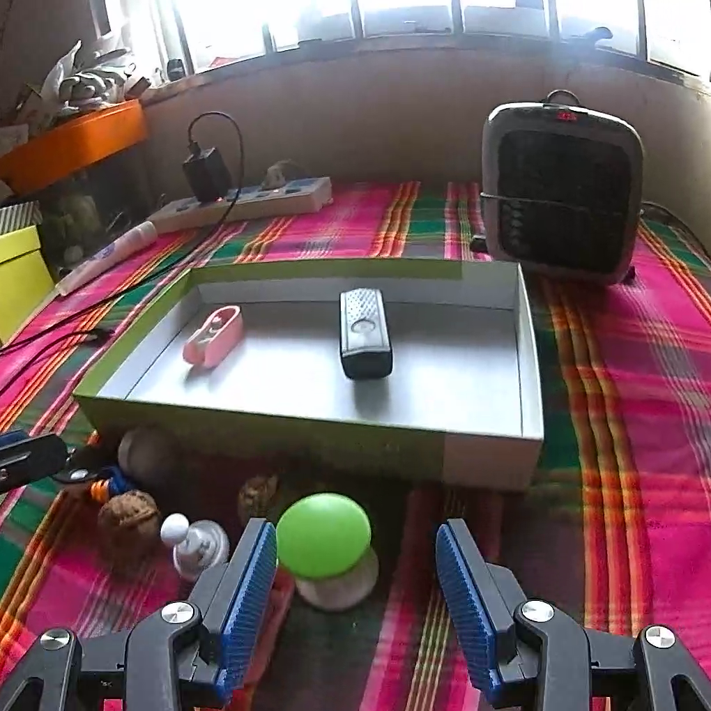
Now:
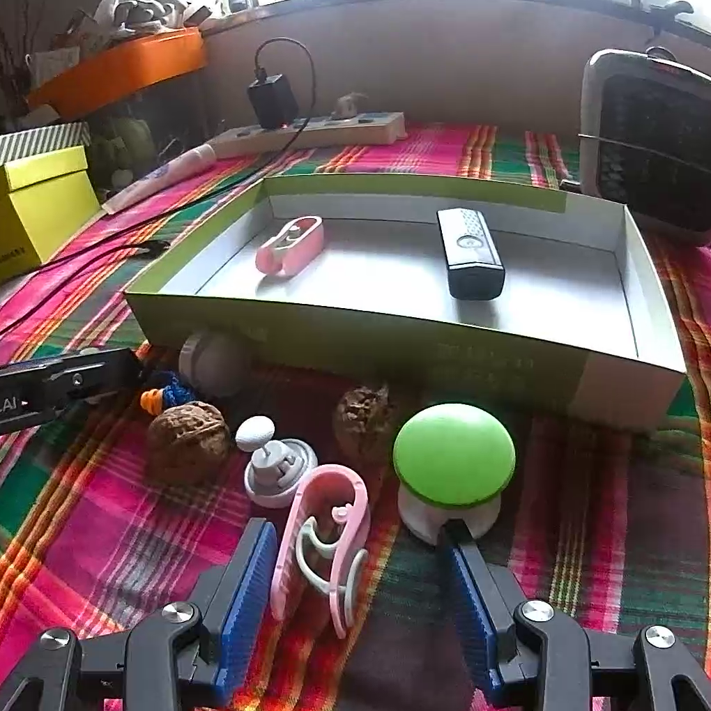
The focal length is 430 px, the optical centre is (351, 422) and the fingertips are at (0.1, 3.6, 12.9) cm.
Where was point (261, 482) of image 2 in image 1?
[185, 563]
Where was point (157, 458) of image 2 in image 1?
[107, 538]
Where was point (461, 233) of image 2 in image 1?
[356, 317]
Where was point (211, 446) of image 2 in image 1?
[146, 530]
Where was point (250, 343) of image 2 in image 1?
[176, 437]
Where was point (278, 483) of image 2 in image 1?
[198, 565]
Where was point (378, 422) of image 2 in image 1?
[270, 505]
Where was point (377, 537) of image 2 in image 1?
[277, 599]
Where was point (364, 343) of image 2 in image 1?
[263, 436]
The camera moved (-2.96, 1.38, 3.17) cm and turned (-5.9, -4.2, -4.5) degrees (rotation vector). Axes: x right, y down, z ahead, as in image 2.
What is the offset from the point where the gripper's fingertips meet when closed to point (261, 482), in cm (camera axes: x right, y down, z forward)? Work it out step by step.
Same point in image 1: (185, 563)
Lens distortion: too large to triangulate
Depth by eye: about 13.5 cm
Right of the camera = (x - centre x) * depth / focal length = (261 - 351) * 13.5 / 430 = -2.8 cm
Down from the camera = (y - centre y) * depth / focal length = (482 - 422) * 13.5 / 430 = 1.9 cm
Offset = (right, down, depth) - fingertips = (-2.8, 1.9, 13.5) - (0.1, 3.6, 12.9) = (-2.9, -1.7, 0.6) cm
Would the fingertips close on that exact spot? maybe
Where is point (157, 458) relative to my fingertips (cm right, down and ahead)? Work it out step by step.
Same point in image 1: (107, 538)
Lens distortion: too large to triangulate
Depth by eye: about 13.8 cm
Right of the camera: about -6.7 cm
Down from the camera: about 1.3 cm
Offset = (right, down, depth) - fingertips = (-6.7, 1.3, 13.8) - (0.1, 3.6, 12.9) = (-6.8, -2.3, 0.9) cm
Would the fingertips close on that exact spot? no
